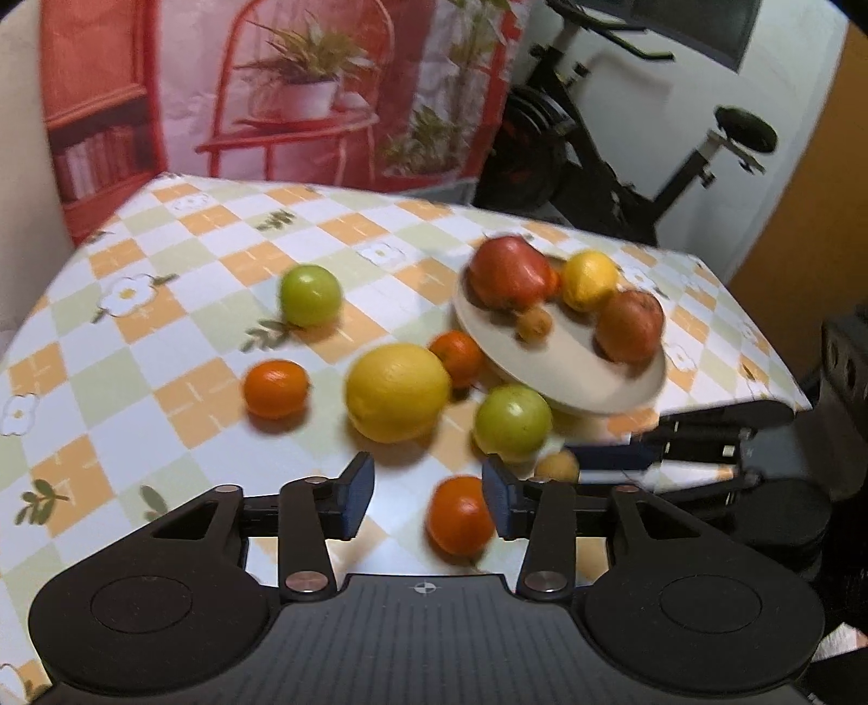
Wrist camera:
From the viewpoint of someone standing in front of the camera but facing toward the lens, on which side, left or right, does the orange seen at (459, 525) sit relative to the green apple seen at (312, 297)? left
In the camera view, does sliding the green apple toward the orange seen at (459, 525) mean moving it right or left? right
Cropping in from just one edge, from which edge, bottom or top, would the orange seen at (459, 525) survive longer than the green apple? top
